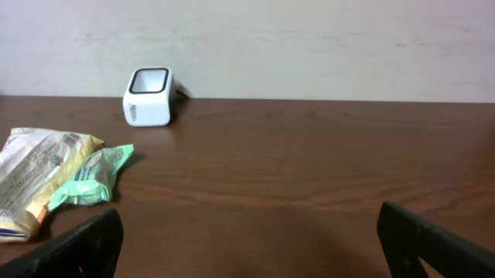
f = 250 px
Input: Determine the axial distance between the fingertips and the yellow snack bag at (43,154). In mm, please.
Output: About 217 millimetres, forward only.
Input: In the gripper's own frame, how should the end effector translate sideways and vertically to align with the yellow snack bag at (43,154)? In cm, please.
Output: In gripper coordinates, pointing the fingers straight at the yellow snack bag at (43,154) calls for a shift of 26.9 centimetres left and 8.5 centimetres down.
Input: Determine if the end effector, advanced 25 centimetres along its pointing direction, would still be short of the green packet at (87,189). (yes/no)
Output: no
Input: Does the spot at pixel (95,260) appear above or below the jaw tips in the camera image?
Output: In the camera image, the spot at pixel (95,260) is below the jaw tips.
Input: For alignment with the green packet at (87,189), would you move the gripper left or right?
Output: For the green packet at (87,189), it's left.
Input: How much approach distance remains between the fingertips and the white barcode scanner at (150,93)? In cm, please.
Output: Approx. 39.8 centimetres.
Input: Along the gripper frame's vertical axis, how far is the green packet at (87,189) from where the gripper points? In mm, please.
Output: For the arm to point straight at the green packet at (87,189), its up/down shift in the gripper's frame is 113 millimetres down.
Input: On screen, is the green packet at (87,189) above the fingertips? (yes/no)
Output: Yes.
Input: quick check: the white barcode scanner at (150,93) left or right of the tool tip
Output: Left, judging by the image.
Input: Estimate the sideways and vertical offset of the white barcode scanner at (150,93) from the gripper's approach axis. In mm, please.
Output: The alignment correction needed for the white barcode scanner at (150,93) in the tool frame is 184 millimetres left and 49 millimetres down.
